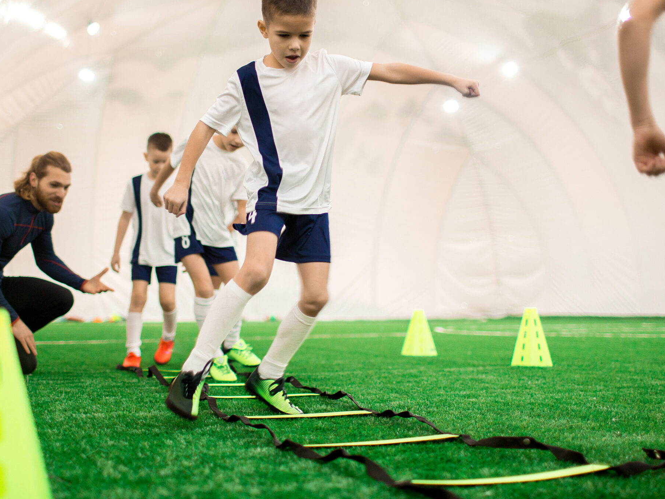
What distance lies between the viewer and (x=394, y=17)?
13232mm

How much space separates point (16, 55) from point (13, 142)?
12.9ft

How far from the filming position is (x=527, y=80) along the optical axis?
1350 cm

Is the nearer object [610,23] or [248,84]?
[248,84]

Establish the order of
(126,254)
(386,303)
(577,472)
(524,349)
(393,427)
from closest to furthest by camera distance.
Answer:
(577,472) → (393,427) → (524,349) → (126,254) → (386,303)

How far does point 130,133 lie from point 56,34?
153 inches

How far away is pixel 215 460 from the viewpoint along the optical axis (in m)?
1.69

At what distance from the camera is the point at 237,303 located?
244 cm

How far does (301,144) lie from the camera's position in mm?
2611

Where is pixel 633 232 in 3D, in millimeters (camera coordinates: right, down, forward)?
(7169, -413, 14180)

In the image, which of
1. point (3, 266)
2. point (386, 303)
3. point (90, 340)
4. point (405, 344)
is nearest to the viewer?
point (3, 266)

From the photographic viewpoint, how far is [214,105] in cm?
263

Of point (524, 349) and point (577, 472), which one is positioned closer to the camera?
point (577, 472)

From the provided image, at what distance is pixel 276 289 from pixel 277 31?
513 inches

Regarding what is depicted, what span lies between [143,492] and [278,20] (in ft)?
6.18

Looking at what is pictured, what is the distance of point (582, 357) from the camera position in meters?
5.45

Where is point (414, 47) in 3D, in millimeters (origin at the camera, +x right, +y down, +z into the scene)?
(1937, -4821, 13807)

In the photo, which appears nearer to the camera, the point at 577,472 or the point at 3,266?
the point at 577,472

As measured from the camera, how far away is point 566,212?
1530 centimetres

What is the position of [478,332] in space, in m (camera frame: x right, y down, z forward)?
(2.48, 1.42, 10.07)

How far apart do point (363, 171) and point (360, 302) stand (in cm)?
359

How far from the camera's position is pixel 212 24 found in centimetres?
1249

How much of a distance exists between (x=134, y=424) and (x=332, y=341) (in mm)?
5370
